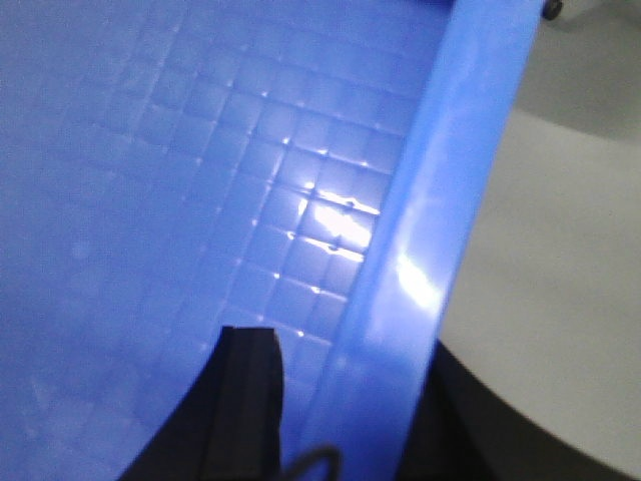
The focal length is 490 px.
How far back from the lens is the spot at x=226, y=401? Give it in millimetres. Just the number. 84
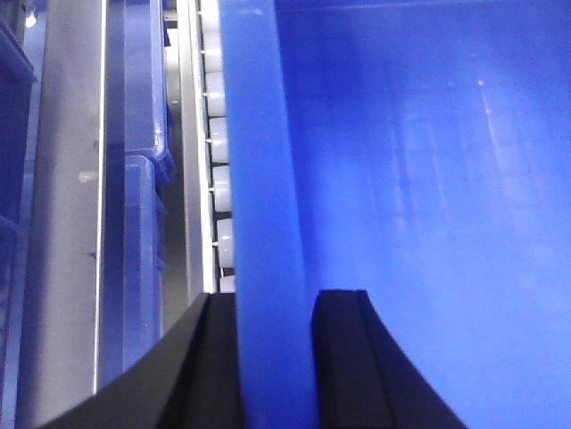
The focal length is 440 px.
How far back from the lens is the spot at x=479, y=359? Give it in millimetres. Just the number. 253
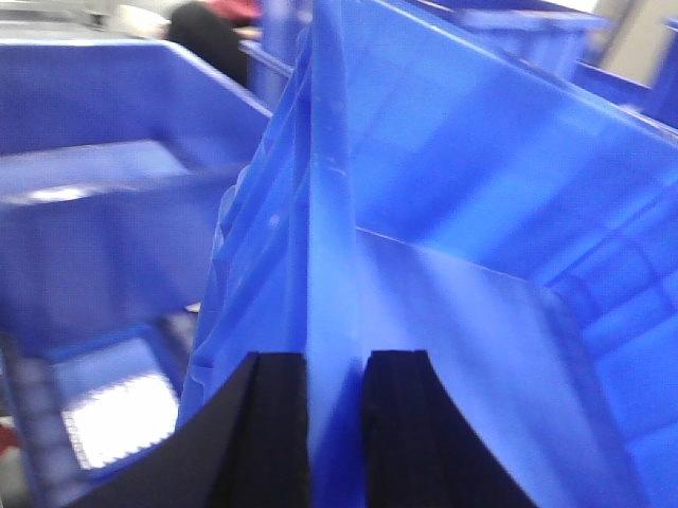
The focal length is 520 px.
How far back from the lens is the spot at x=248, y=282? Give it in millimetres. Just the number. 226
